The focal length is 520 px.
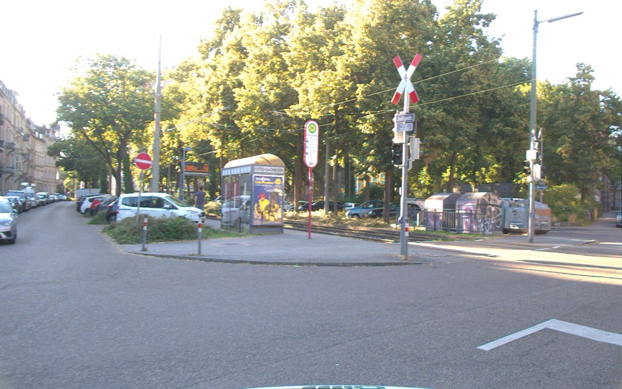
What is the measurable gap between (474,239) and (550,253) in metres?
6.24

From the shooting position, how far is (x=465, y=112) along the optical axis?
92.3 feet

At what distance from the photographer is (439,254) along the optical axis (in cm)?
1406

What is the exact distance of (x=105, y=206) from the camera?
32103 mm

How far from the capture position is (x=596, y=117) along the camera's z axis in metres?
45.4

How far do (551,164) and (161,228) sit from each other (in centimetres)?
3855

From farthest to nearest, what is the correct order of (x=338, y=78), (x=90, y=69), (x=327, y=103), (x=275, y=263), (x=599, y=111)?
(x=599, y=111) → (x=90, y=69) → (x=327, y=103) → (x=338, y=78) → (x=275, y=263)

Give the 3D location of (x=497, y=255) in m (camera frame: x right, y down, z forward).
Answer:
(4.94, 1.66, 14.25)

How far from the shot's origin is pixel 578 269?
11.3 meters

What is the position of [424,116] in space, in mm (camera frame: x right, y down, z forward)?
(5430, -3563, 26171)

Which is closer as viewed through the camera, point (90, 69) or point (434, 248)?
point (434, 248)

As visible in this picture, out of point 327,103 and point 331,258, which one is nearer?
point 331,258

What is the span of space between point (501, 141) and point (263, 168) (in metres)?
21.0

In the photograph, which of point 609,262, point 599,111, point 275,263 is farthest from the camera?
point 599,111

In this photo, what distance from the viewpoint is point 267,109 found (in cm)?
3680

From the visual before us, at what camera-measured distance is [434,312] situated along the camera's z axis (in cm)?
691

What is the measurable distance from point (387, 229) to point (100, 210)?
54.8ft

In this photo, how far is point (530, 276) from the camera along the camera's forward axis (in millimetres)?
10338

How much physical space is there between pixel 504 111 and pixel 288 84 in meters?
14.9

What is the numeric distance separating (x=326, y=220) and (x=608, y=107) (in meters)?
29.4

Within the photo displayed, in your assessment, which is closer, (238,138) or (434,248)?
(434,248)

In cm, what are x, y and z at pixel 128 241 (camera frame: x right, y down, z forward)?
(-613, 156, 1705)

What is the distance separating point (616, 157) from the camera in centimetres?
4956
